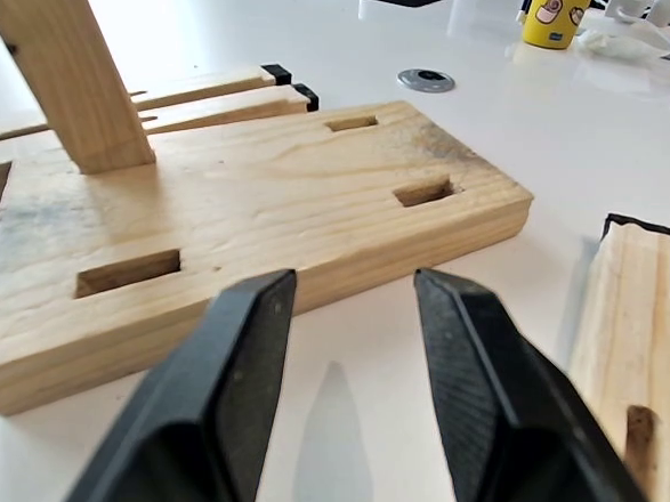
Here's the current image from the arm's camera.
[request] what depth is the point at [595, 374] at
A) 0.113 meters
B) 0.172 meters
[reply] A
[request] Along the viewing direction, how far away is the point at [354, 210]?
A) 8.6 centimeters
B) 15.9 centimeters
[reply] B
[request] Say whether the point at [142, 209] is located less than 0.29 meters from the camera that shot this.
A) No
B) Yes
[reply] B
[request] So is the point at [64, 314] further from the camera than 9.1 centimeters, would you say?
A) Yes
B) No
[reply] A
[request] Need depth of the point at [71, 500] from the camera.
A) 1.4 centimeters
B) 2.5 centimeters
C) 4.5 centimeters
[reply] C
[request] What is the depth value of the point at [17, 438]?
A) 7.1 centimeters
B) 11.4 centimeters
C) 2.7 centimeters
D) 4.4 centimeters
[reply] B
